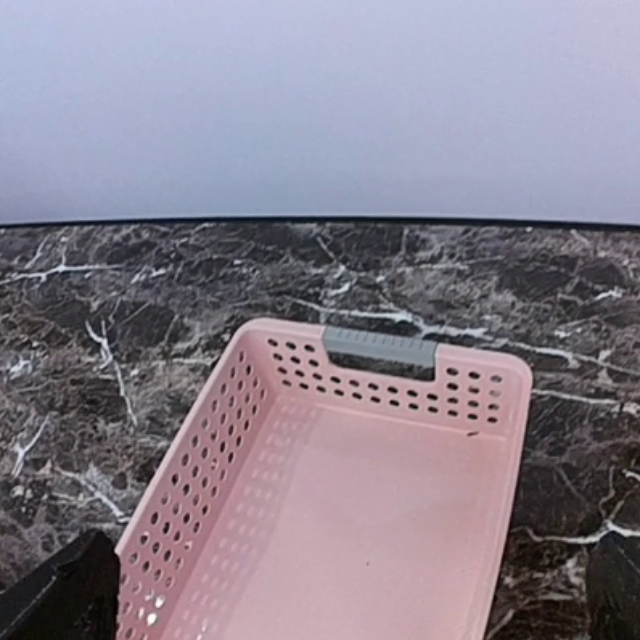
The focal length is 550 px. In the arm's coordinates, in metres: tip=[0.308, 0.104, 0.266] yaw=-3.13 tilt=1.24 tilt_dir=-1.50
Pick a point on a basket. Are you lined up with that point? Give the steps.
Basket: at (314, 533)
Where the gripper would land, going straight down: below the image
Error right in the image ≈ -0.070 m
Error up in the image ≈ 0.106 m
Image right, in the arm's axes = (cos(yaw), sin(yaw)) = (cos(-3.13), sin(-3.13)) = (-1.000, -0.012)
Image up, in the arm's axes = (-sin(yaw), cos(yaw)) = (0.012, -1.000)
Move = error right × image right + error up × image up = -0.070 × (-1.000, -0.012) + 0.106 × (0.012, -1.000) = (0.071, -0.105) m
Goal = tip + move = (0.308, 0.104) + (0.071, -0.105) = (0.379, -0.001) m
Distance to move = √(0.071² + (-0.105)²) = 0.127 m
Lined up (within 0.02 m)? 0.127 ≥ 0.02, so no
